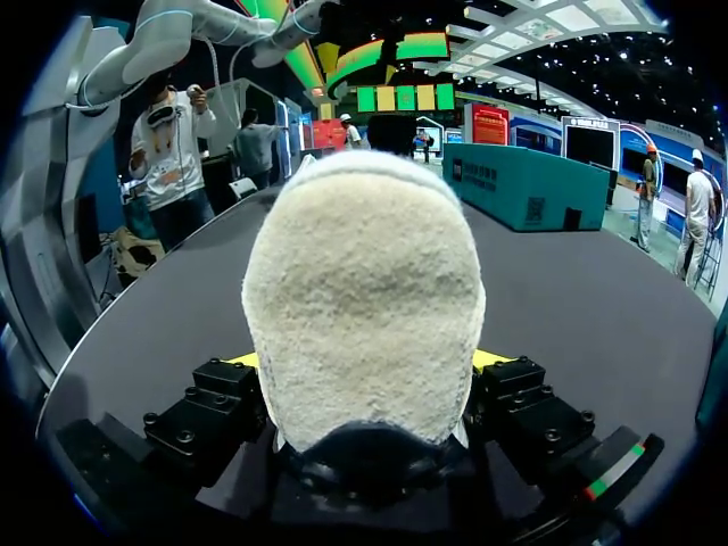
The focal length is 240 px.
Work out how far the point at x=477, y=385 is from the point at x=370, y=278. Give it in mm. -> 65 mm
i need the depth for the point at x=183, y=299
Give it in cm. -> 20.9 cm
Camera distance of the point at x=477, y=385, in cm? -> 7.6 cm
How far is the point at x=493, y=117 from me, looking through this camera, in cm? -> 448.1 cm
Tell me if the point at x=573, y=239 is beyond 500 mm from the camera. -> nope
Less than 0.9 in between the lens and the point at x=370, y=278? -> nope
